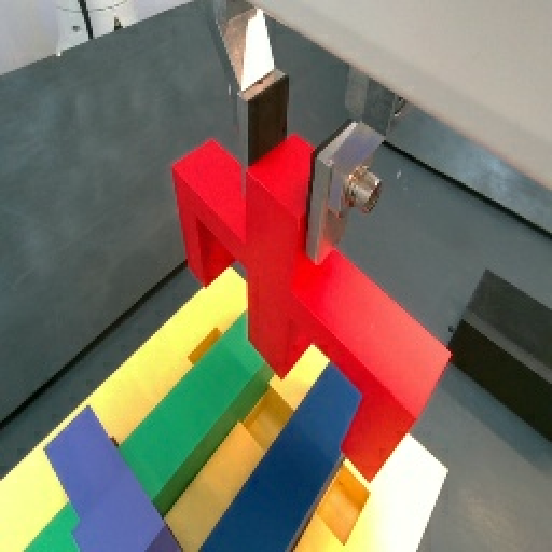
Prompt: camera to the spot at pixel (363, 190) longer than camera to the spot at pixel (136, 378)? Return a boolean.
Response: false

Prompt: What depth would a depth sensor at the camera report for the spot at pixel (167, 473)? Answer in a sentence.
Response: The range from the camera to the spot at pixel (167, 473) is 21.0cm.

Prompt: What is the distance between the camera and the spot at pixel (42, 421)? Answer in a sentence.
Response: The spot at pixel (42, 421) appears at a camera distance of 31.1cm.

